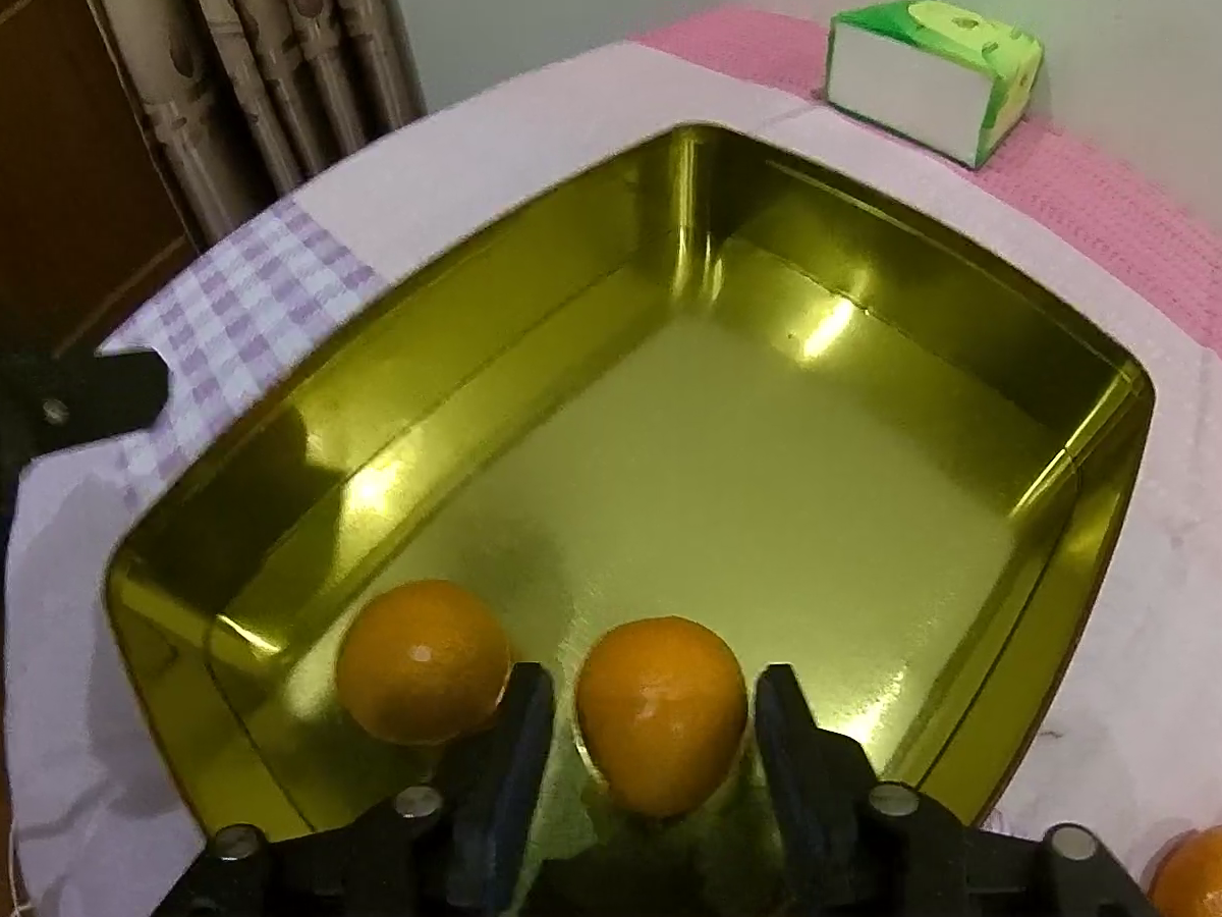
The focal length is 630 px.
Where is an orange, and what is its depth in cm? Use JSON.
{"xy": [662, 712], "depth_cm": 10.4}
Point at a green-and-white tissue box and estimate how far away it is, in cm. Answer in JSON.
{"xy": [937, 75], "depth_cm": 23.4}
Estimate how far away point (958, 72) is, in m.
0.225
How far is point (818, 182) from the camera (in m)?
0.178
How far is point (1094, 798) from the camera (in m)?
0.128
